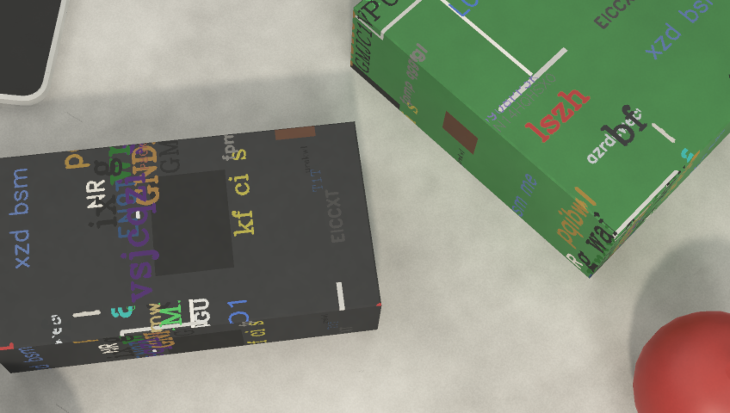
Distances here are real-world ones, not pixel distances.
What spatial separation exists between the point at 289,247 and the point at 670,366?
169 mm

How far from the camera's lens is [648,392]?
0.47 m

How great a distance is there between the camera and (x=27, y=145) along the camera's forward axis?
55.2cm

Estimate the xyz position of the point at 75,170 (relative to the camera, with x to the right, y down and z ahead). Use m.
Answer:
(-0.130, -0.016, 0.505)

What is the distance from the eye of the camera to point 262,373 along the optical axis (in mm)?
513

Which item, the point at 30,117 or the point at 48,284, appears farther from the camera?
the point at 30,117

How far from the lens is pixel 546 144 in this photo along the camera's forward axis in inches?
19.65

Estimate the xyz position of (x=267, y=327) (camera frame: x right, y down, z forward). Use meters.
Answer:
(-0.043, 0.053, 0.495)

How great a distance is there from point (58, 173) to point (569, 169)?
0.745 ft

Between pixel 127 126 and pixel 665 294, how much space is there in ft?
0.90

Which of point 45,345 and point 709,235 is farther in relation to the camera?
point 709,235

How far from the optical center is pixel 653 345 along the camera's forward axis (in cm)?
48.1

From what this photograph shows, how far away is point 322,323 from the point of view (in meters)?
0.50

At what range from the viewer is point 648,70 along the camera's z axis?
516 mm

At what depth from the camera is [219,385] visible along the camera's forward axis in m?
0.51

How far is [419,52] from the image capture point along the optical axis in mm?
514

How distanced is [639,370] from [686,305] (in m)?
0.06

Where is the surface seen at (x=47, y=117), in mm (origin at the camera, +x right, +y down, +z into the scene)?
(-157, -44, 558)

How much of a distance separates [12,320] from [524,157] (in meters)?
0.23

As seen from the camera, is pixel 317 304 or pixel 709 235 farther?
pixel 709 235

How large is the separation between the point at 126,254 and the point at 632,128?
0.757ft
